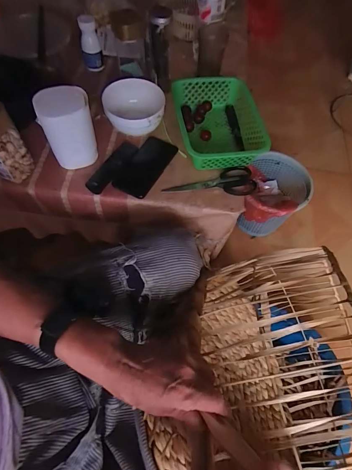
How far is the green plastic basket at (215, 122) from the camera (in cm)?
67.2
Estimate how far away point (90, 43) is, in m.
0.71
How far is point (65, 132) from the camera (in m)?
0.53
